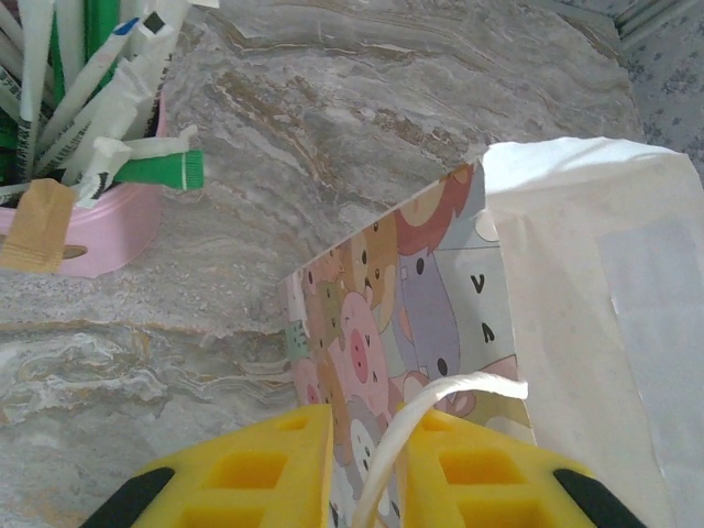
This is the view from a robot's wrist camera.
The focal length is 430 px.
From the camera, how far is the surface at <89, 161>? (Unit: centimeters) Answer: 16.6 cm
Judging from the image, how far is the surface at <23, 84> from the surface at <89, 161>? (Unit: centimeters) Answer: 4.6 cm
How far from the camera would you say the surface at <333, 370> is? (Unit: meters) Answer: 0.258 m
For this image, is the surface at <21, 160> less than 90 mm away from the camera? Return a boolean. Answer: false
